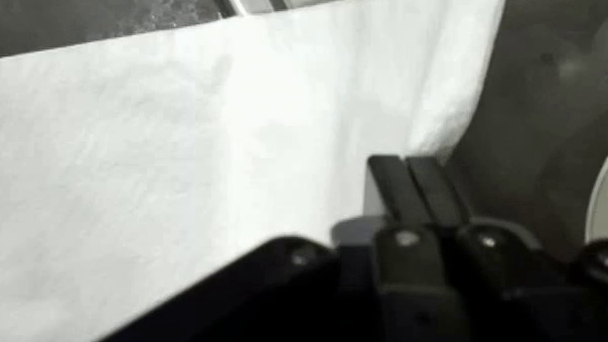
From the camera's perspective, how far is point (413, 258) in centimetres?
12.3

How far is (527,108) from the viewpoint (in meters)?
0.43

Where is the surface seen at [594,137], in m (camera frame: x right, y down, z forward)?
(0.168, -0.020, 0.433)

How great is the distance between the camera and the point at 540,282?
11.6cm

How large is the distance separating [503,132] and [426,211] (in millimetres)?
309

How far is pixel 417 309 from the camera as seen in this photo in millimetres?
102

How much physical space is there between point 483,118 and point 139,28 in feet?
0.70

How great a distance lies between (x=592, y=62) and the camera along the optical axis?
0.42 meters

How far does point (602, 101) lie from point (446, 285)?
0.35 m

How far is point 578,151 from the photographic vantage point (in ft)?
1.43

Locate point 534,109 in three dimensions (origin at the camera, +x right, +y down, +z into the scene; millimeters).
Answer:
(133, -36, 432)

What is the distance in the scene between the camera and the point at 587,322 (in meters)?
0.10

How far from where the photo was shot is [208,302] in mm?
108

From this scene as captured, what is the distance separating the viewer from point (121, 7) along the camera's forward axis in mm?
316

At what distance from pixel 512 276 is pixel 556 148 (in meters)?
0.34

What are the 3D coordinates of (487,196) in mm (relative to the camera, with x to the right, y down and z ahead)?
(109, 15, 443)

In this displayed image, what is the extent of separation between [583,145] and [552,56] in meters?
0.06
